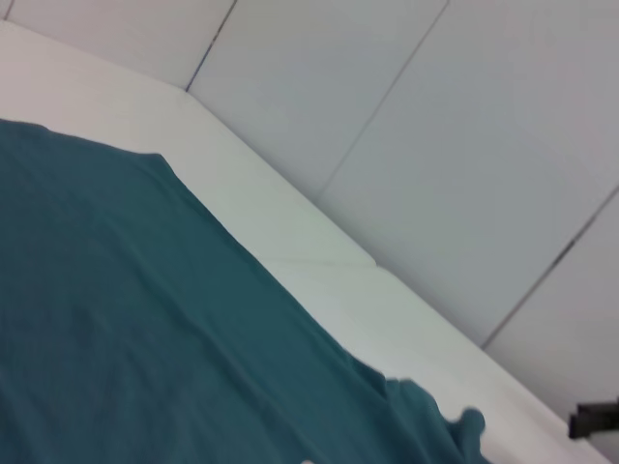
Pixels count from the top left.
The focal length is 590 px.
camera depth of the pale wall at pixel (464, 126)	929 mm.
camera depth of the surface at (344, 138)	1044 mm.
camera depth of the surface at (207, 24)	1158 mm.
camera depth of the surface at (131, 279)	478 mm.
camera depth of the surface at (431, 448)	499 mm.
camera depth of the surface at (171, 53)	1143 mm.
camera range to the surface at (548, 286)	854 mm.
